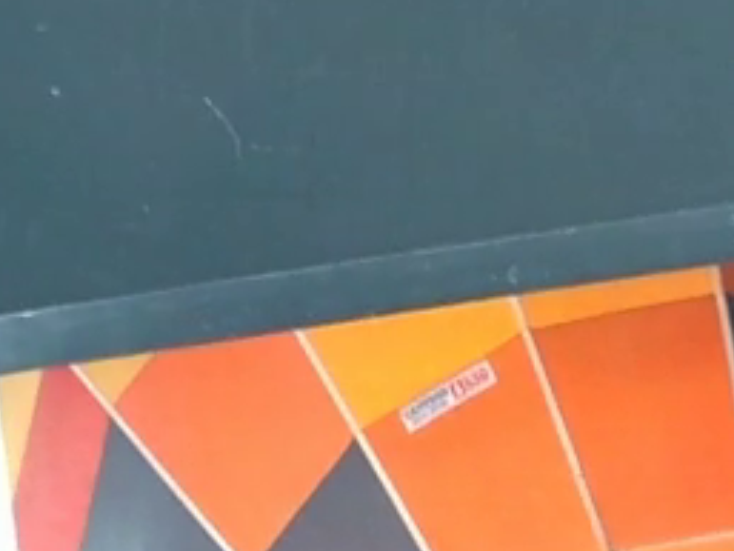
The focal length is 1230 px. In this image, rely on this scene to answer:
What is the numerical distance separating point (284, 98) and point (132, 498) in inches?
4.64

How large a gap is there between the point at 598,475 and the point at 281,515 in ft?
0.245

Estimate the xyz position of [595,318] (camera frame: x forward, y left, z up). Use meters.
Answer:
(0.300, -0.053, -0.011)

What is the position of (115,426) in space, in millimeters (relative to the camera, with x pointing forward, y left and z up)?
(280, 59, -35)

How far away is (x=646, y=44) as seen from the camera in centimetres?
35.0

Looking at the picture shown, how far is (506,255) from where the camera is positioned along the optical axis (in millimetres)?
322

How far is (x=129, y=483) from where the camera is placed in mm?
278

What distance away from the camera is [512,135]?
33.6cm

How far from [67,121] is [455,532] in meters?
0.148

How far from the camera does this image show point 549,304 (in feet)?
0.984

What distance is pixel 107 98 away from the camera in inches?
12.99

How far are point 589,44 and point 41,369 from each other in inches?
6.79

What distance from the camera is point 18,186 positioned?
0.318 metres

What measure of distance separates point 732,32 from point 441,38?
0.259ft

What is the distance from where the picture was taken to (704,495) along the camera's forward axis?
0.294 m

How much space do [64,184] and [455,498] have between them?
130 millimetres

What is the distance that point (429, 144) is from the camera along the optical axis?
1.091ft

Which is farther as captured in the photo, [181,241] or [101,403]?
[181,241]

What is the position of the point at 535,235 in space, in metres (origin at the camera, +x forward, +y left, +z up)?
(0.325, -0.042, 0.010)
